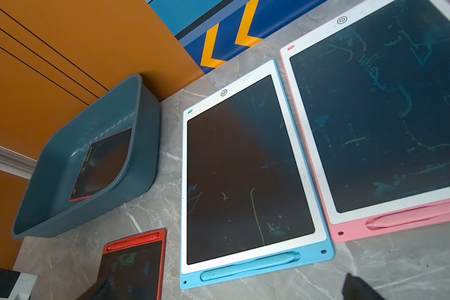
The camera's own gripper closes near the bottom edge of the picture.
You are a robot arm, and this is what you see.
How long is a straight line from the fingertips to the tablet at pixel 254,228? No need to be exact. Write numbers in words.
Seven inches.
